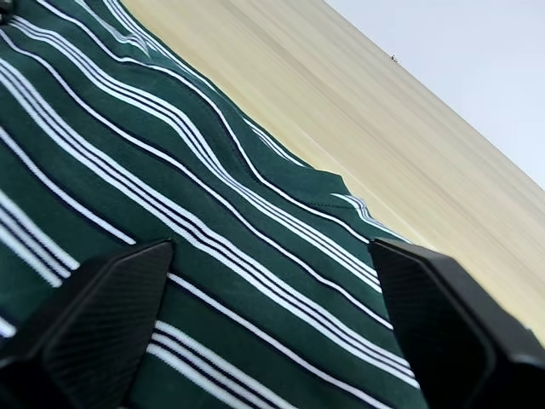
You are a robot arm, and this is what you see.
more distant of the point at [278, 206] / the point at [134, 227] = The point at [278, 206].
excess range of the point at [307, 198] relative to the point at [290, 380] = 2 in.
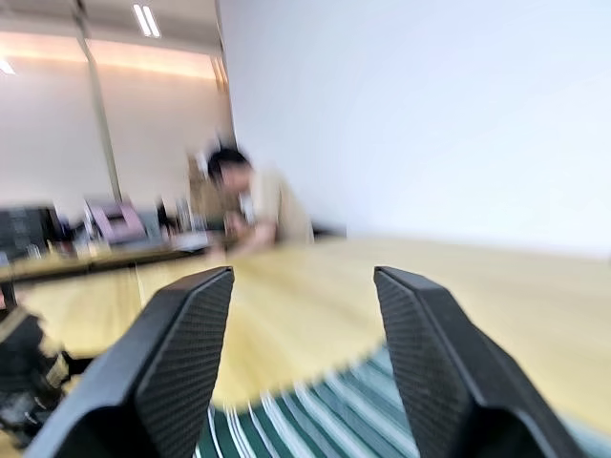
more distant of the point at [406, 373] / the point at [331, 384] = The point at [331, 384].
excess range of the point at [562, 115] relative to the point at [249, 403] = 11 in.
